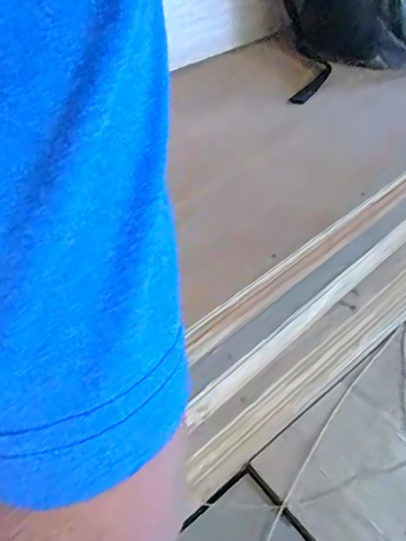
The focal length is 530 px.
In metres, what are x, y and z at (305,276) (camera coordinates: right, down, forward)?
(0.126, 0.004, 0.660)

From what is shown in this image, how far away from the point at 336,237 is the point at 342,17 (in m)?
0.40

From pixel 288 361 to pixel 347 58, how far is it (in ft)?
1.61

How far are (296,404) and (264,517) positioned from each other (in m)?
0.13

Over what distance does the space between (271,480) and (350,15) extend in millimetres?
684

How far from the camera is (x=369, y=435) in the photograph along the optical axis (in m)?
0.74

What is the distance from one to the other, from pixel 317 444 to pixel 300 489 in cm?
6.7

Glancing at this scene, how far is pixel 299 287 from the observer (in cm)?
66.1

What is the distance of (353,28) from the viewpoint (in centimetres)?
81.0

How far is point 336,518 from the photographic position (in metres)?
0.66

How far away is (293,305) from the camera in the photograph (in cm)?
66.2

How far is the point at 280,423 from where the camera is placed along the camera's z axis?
0.68m

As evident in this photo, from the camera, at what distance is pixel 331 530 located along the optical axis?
0.65m

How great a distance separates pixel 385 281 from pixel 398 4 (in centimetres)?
42.4

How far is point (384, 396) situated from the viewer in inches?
30.84

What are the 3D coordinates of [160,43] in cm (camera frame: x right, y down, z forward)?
(-1.2, -6.7, 14.9)

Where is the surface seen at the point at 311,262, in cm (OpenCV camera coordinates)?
(13.4, -1.2, 66.2)

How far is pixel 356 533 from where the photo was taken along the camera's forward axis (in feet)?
2.14
